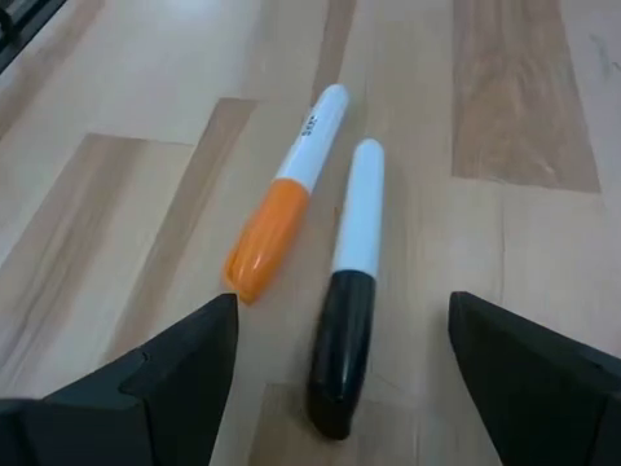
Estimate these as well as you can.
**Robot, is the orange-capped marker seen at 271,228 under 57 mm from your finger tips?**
Yes.

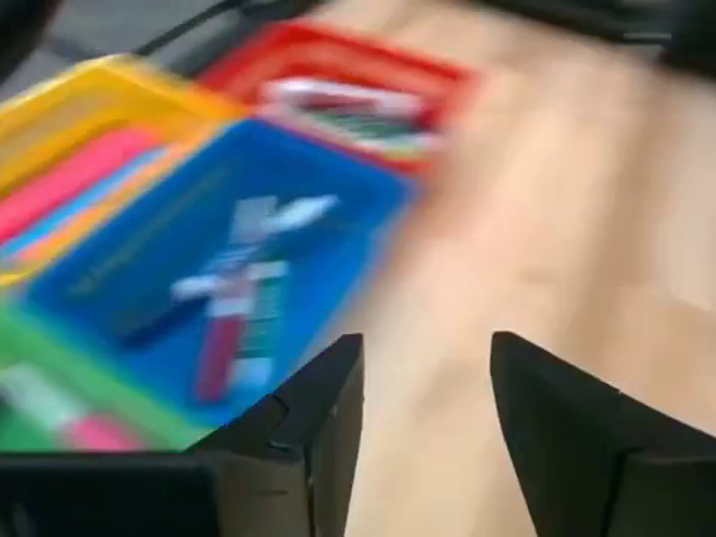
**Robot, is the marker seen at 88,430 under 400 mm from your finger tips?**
Yes.

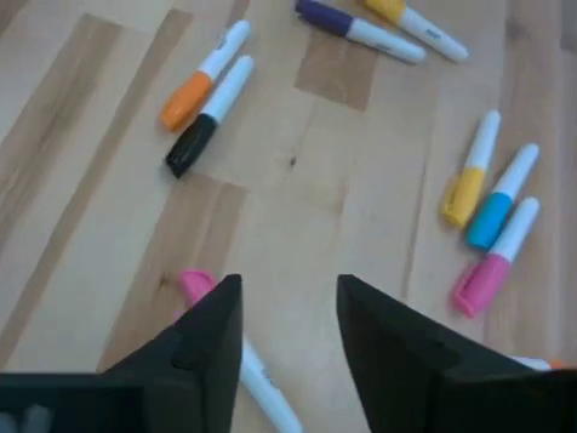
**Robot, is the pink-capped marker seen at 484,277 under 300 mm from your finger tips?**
Yes.

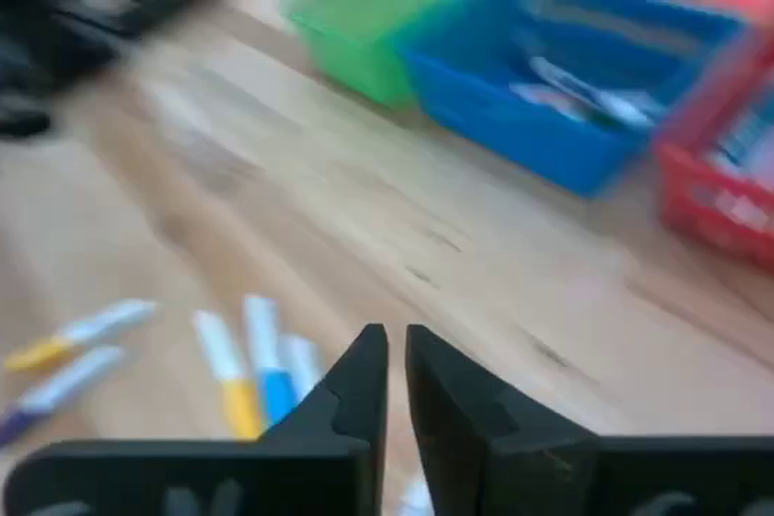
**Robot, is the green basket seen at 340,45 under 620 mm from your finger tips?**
Yes.

